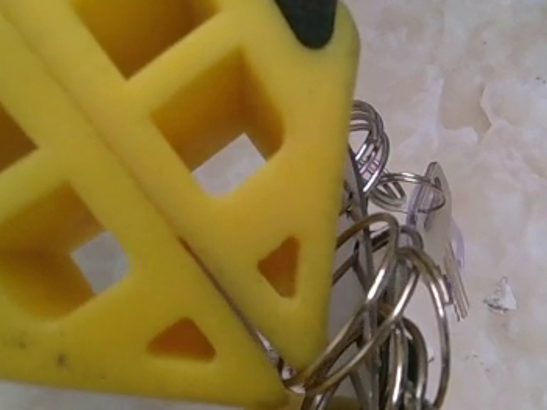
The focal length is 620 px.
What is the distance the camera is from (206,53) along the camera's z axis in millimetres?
56

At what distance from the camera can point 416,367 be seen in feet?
0.23

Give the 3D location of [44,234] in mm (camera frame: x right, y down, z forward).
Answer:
(-23, 3, 63)

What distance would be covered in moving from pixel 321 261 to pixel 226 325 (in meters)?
0.01

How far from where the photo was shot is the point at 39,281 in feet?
0.21

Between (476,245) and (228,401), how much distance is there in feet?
0.81

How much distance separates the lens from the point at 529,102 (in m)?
0.31

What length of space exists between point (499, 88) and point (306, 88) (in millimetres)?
290

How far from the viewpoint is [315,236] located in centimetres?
6.2

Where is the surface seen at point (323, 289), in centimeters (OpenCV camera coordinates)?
(0.5, 0.9, 6.4)

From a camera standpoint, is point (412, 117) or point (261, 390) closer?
point (261, 390)

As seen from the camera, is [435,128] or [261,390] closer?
[261,390]

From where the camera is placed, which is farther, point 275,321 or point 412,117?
point 412,117

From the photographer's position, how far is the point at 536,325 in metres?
0.26

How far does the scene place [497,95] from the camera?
1.040 feet

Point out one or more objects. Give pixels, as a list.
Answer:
- small key [441, 239]
- keyring [384, 329]

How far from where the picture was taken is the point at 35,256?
2.64 inches
